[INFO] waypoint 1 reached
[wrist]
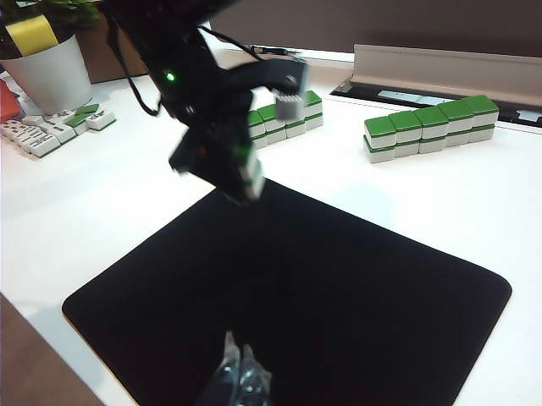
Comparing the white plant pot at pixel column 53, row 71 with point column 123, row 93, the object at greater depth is point column 123, row 93.
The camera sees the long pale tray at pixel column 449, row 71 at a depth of 64 cm.
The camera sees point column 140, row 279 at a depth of 43 cm.
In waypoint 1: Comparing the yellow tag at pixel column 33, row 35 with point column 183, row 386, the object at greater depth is the yellow tag at pixel column 33, row 35.
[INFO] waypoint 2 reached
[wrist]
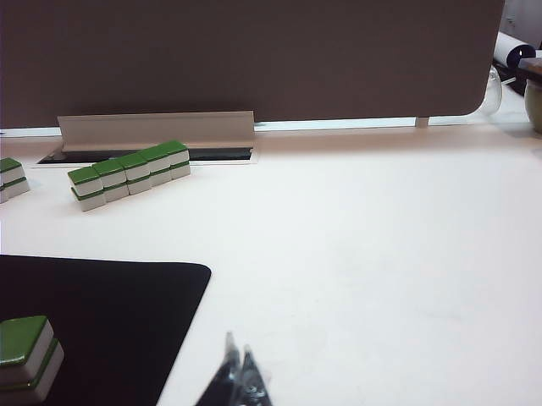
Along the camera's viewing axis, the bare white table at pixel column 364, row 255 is 42 cm out.
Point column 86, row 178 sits 51 cm from the camera.
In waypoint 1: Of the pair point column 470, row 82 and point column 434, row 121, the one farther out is point column 470, row 82.
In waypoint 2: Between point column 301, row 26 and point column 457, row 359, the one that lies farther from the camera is point column 301, row 26.
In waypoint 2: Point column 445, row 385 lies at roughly 28 cm from the camera.
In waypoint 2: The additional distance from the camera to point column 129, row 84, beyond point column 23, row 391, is 45 cm.
